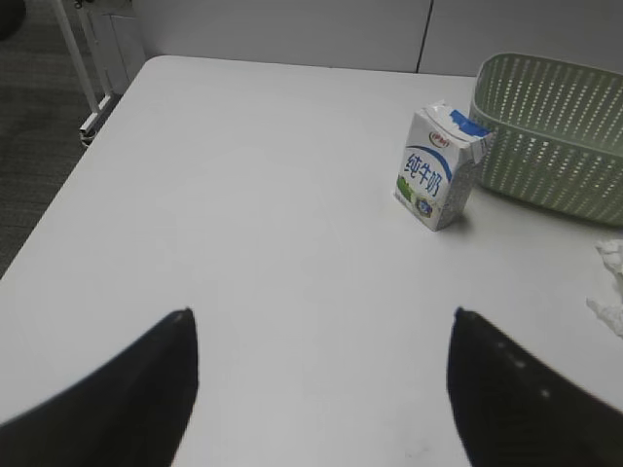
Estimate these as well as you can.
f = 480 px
Q: Which is farther from the spot the photo was taken from, point (x=586, y=52) or point (x=454, y=204)?
A: Of point (x=586, y=52) and point (x=454, y=204), the more remote from the camera is point (x=586, y=52).
Q: Which is farther from the spot the photo was taken from, point (x=144, y=295) or point (x=17, y=225)?
A: Of point (x=144, y=295) and point (x=17, y=225), the more remote from the camera is point (x=17, y=225).
Q: Which is farther from the spot the photo was taken from, point (x=302, y=139) or point (x=233, y=257)?
A: Of point (x=302, y=139) and point (x=233, y=257), the more remote from the camera is point (x=302, y=139).
Q: Give me the depth of point (x=578, y=324).
A: The photo places point (x=578, y=324) at a depth of 16.2in.
Q: What is the distance between point (x=233, y=257) and point (x=578, y=324), measured point to point?
A: The Euclidean distance from point (x=233, y=257) to point (x=578, y=324) measures 12.2in.
